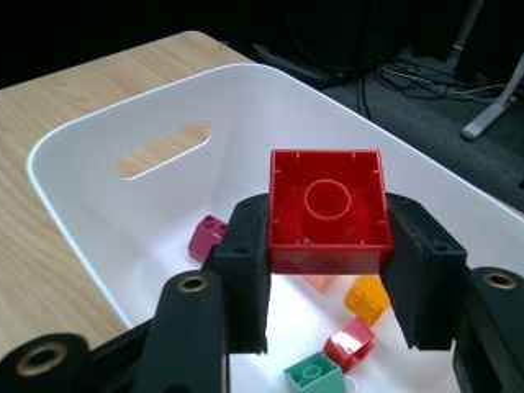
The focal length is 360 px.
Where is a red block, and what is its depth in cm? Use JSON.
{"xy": [328, 226], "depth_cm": 9.5}
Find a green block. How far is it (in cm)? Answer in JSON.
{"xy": [315, 375], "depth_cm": 24.4}
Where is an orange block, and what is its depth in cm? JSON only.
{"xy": [367, 300], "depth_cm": 27.7}
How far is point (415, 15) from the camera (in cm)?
186.1
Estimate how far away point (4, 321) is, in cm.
27.0
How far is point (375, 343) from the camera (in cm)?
28.4
